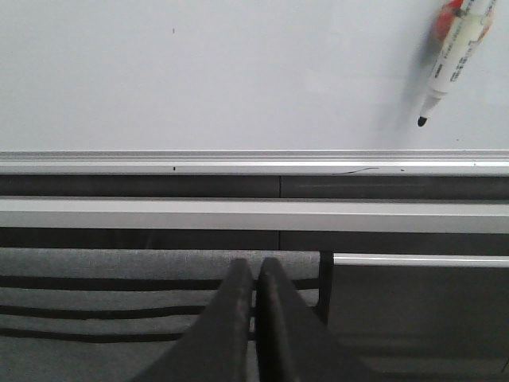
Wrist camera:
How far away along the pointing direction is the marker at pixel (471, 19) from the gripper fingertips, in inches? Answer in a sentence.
Along the gripper's pointing direction, the marker at pixel (471, 19) lies ahead of the fingertips by 5.2 in.
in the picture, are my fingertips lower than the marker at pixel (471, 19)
Yes.
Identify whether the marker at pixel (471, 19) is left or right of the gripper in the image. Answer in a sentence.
From the hand's current position, the marker at pixel (471, 19) is to the right.
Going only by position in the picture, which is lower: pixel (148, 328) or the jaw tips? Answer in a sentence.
Pixel (148, 328) is lower in the picture.
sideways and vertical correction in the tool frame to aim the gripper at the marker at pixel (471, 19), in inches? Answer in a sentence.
The gripper should go 4.7 in to the right and 3.0 in up.
